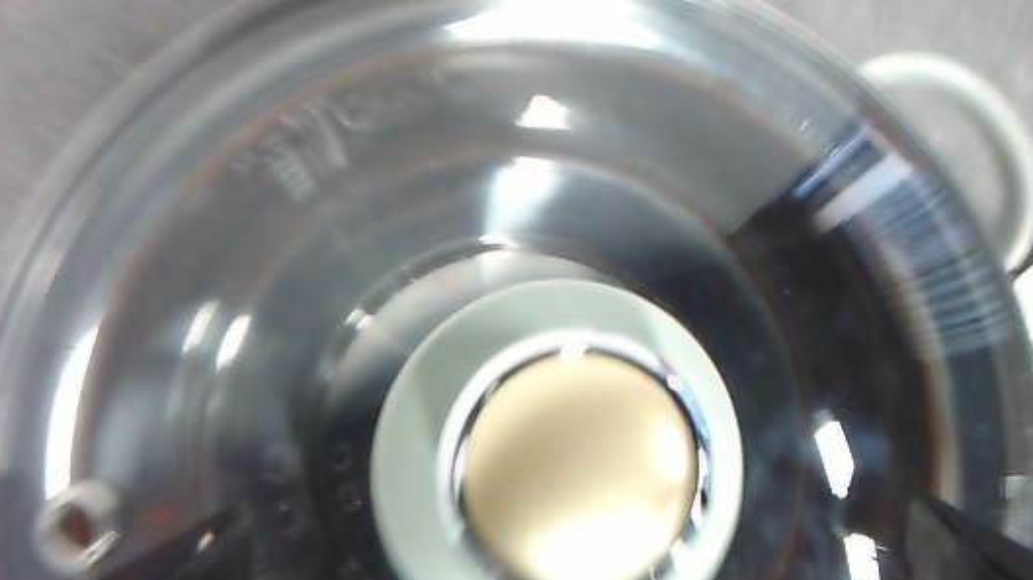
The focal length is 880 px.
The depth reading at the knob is 14.5 cm.
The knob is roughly 3.9 cm across.
